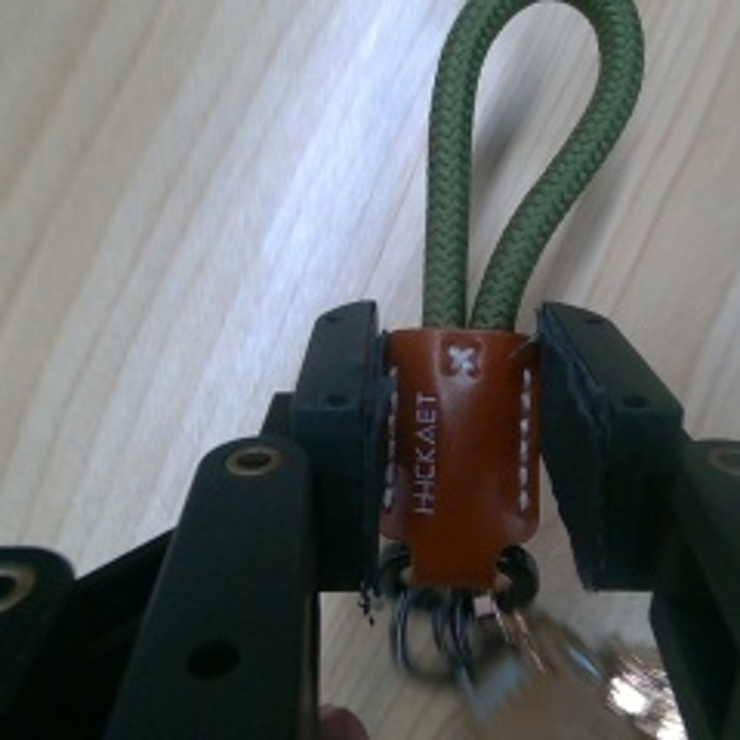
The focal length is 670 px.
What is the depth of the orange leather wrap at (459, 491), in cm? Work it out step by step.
True size ≈ 3.4 cm
Edges: (459, 331), (459, 587)
Apparent size = 587 - 331 = 256 px
Distance = focal length * true size / apparent size = 670 * 3.4 / 256 = 8.9 cm
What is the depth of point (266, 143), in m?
0.137
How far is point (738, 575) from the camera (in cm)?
6.0
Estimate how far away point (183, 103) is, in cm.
13.8
